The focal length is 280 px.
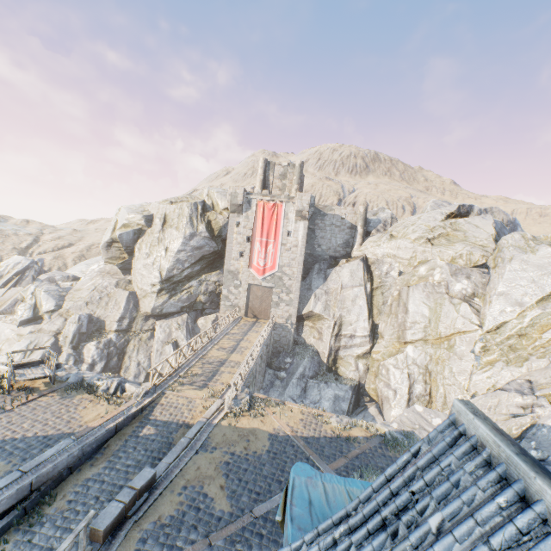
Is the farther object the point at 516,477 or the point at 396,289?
the point at 396,289

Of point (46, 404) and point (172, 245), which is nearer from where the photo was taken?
point (46, 404)

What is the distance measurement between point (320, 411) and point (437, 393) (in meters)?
11.1

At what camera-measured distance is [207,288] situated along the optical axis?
111 ft

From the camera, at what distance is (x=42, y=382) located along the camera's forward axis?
13977 mm

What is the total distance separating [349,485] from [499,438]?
15.3 feet

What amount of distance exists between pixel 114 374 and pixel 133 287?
11244 mm

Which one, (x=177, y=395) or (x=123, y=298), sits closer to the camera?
(x=177, y=395)

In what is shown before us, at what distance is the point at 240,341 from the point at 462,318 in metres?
17.4

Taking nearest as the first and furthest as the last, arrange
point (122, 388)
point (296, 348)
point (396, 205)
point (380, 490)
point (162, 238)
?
1. point (380, 490)
2. point (122, 388)
3. point (296, 348)
4. point (162, 238)
5. point (396, 205)

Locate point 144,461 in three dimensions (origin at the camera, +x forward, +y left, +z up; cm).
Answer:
(1059, 504, -713)

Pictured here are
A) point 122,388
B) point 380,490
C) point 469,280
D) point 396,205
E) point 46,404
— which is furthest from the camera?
point 396,205

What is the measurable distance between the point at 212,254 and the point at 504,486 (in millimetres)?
33278

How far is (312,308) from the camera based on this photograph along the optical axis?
102ft

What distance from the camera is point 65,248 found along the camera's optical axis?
5594 centimetres

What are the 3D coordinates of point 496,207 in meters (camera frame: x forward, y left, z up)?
(35.06, -28.10, 8.60)

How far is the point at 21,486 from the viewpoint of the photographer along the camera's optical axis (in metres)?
8.26

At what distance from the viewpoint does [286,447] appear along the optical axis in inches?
448

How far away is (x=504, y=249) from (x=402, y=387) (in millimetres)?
13800

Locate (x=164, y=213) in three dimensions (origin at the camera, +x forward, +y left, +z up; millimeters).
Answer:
(35750, 14468, 7988)

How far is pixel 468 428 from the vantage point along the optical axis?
8.93 feet

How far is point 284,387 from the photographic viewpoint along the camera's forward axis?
89.9ft

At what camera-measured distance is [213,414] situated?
1281 centimetres
